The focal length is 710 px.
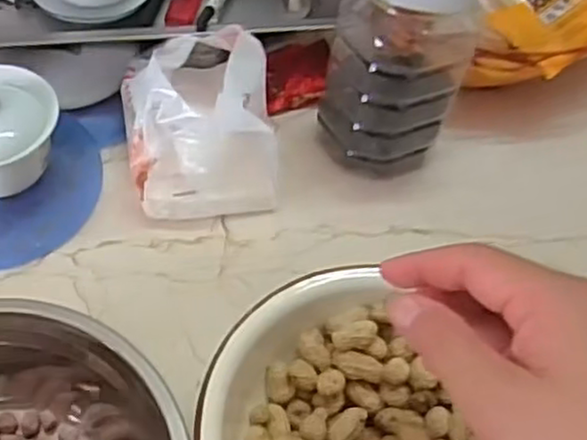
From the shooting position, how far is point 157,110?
0.45 m

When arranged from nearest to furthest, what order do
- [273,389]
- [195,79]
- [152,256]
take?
[273,389]
[152,256]
[195,79]

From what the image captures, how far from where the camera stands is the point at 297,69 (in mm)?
572

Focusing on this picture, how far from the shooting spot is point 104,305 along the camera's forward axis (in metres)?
0.43

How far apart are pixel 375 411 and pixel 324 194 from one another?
174 mm

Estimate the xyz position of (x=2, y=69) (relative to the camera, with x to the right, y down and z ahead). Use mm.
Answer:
(-190, -99, 440)

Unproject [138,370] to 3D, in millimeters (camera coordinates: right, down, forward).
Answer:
(-76, 74, 337)

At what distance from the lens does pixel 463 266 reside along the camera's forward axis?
0.903 ft

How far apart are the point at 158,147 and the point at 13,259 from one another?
0.12 meters

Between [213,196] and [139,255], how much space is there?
0.06 meters

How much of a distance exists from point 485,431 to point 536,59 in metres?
0.36

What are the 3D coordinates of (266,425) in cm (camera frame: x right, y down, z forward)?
(-1.5, 10.7, 36.8)

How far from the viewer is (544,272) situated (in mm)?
257

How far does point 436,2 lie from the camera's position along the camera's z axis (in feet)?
1.42

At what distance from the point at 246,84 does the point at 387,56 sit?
87mm

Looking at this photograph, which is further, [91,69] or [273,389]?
[91,69]

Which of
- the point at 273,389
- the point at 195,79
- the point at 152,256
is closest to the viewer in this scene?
the point at 273,389

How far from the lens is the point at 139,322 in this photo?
0.42 metres

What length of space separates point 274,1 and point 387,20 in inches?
6.59

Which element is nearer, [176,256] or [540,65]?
[176,256]

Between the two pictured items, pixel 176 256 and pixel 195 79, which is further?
pixel 195 79

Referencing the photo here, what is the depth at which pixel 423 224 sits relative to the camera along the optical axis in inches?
19.87

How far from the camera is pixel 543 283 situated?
0.826 ft
